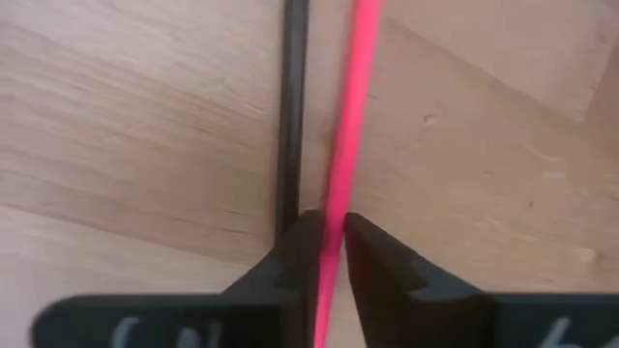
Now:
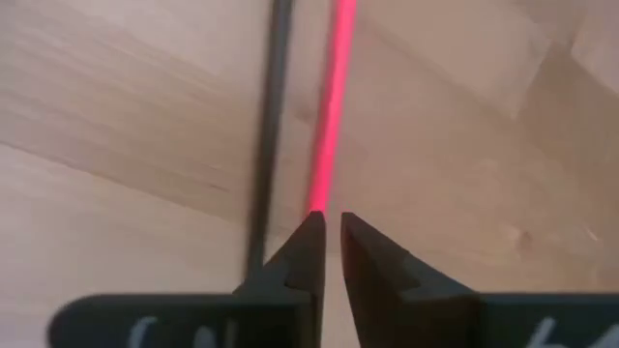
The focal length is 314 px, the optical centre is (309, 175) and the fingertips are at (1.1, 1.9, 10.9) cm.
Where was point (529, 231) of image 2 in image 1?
[604, 253]
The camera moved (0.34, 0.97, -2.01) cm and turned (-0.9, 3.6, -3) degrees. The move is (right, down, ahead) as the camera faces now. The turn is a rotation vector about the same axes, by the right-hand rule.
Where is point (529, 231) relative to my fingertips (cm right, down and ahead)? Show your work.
Match in image 1: (604, 253)
Lens distortion: small
Without the rotation = (604, 253) rotated by (0.9, -3.6, 3) degrees = (564, 258)
Disparity in x = 564 - 529 = 35 px
Pixels from centre = 564 - 309 = 255 px
Depth = (focal length * move right - pixels from centre * move ahead) / disparity = (314 * 0.34 - 255 * (-2.01)) / 35 = (106.76 - (-512.55)) / 35 = 619.31 / 35 = 17.7 cm
Right of the camera = (x - centre x) * depth / focal length = (529 - 309) * 17.7 / 314 = 12.4 cm
Down from the camera = (y - centre y) * depth / focal length = (231 - 175) * 17.7 / 314 = 3.2 cm
From the fingertips = (right, down, depth) - fingertips = (12.4, 3.2, 17.7) - (1.1, 1.9, 10.9) = (11.3, 1.3, 6.8) cm
Would closing now pinch that exact spot? no
